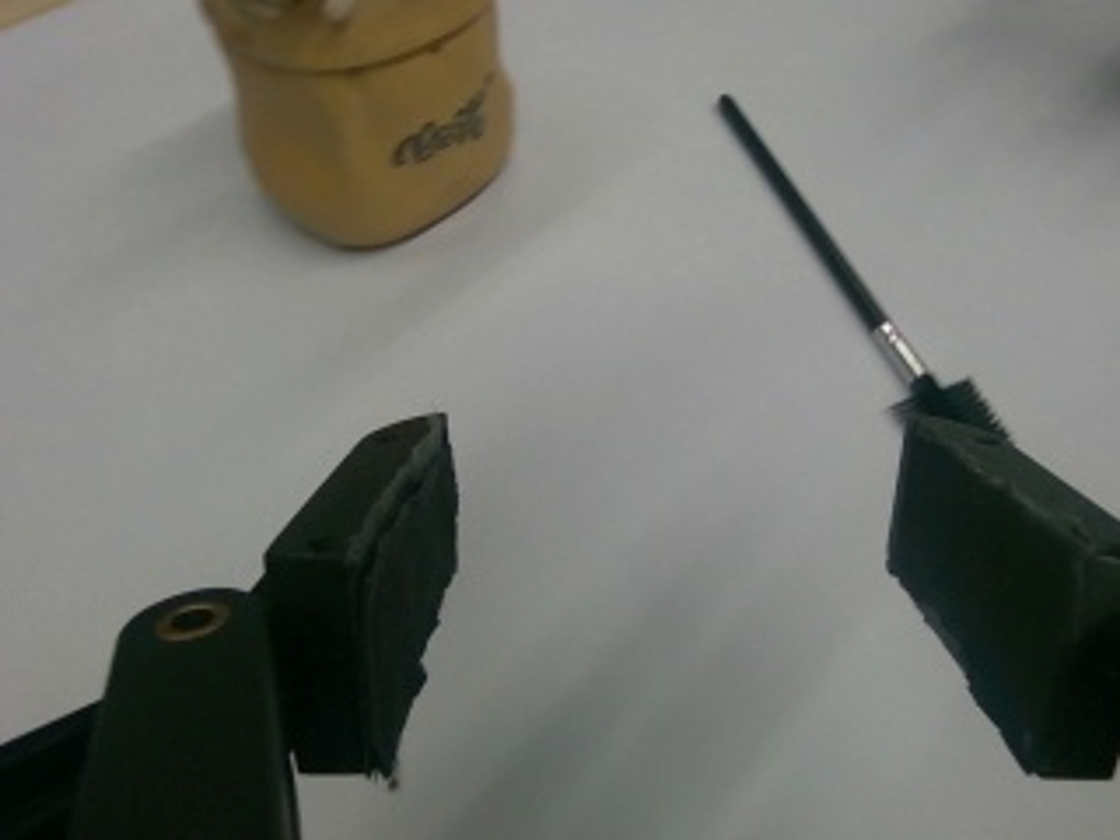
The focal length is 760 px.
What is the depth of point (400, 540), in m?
0.079
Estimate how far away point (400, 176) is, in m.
0.219
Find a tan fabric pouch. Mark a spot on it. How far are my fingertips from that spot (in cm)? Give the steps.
Where the fingertips would meet: at (674, 470), depth ≈ 11.4 cm
Tan fabric pouch: at (376, 85), depth ≈ 19.6 cm
Ahead = object depth - fingertip depth = 19.6 - 11.4 = 8.2 cm
Right of the fingertips ≈ -7.0 cm
Down from the fingertips ≈ -9.4 cm
Distance = √(ahead² + right² + down²) = √(8.2² + (-7.0)² + (-9.4)²) = 14.3 cm
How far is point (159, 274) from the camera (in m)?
0.233
